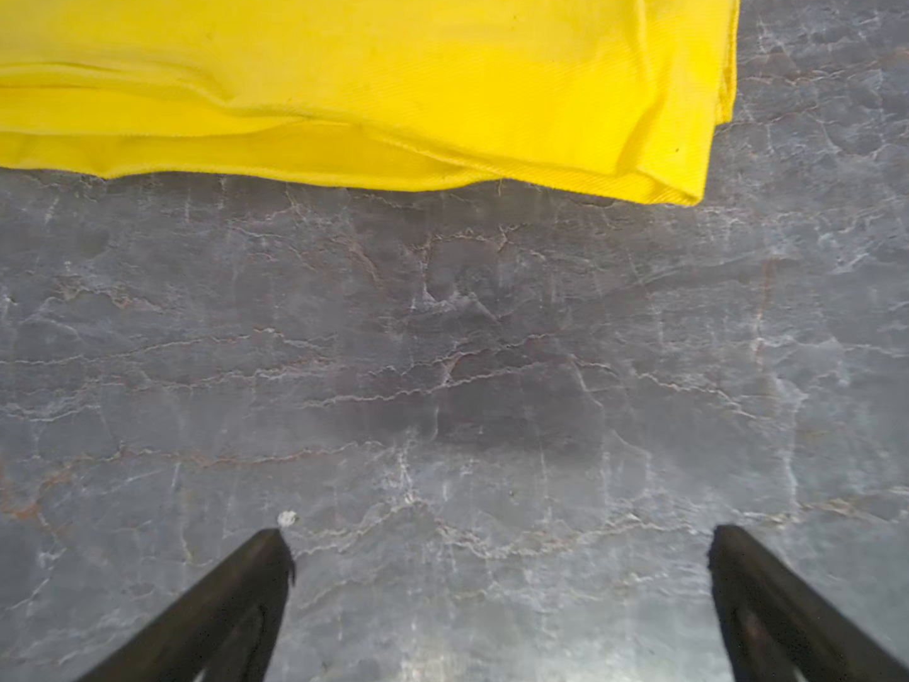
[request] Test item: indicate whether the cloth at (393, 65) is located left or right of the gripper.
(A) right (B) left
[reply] B
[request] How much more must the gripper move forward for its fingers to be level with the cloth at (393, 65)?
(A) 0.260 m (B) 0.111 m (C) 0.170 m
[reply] B
